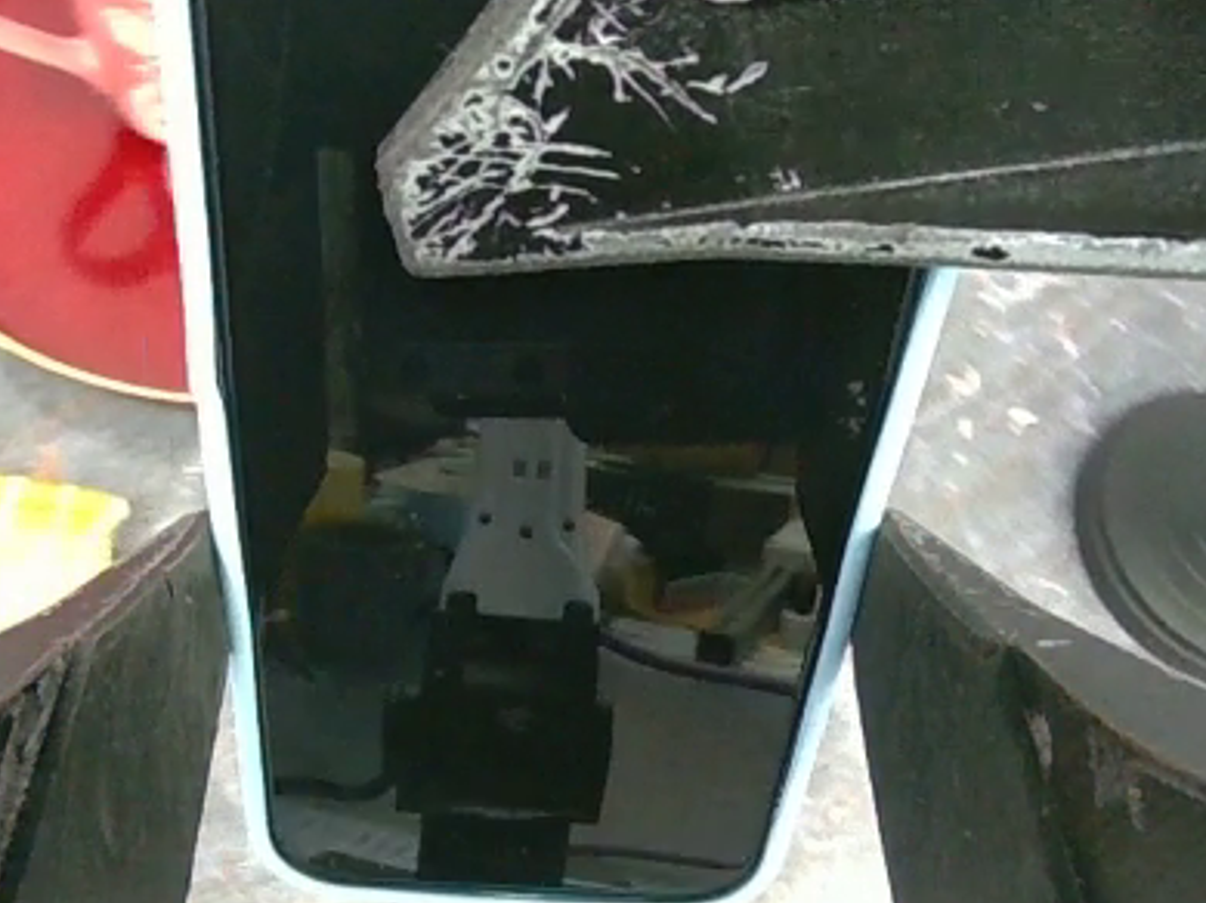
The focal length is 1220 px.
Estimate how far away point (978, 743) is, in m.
0.10
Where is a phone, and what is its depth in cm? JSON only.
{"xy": [548, 524], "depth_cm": 13.5}
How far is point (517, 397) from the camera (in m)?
0.13
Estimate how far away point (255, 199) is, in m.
0.11
